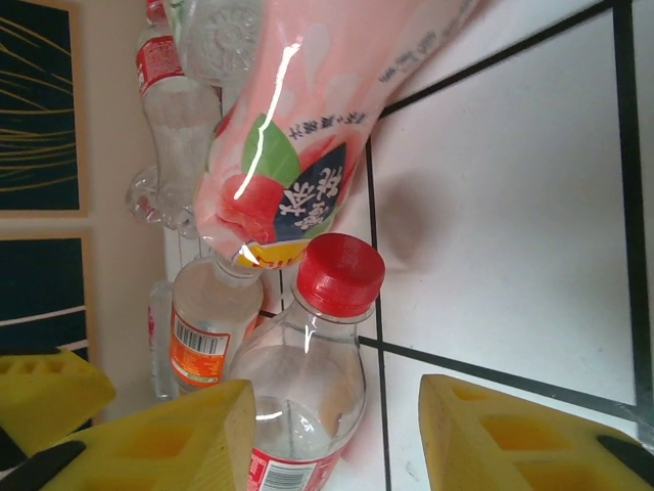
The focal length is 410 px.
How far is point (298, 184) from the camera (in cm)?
14.9
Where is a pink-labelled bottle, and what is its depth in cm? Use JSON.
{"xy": [300, 360], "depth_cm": 15.5}
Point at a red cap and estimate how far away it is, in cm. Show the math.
Location: (341, 270)
Endpoints: (301, 261), (379, 289)
Apparent size = √((379 − 301)² + (289 − 261)²) = 83 px
True size ≈ 2.8 cm
Distance = focal length × true size / apparent size = 410 × 2.8 / 83 = 13.8 cm
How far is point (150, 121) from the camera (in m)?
0.322
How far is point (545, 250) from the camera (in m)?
0.114
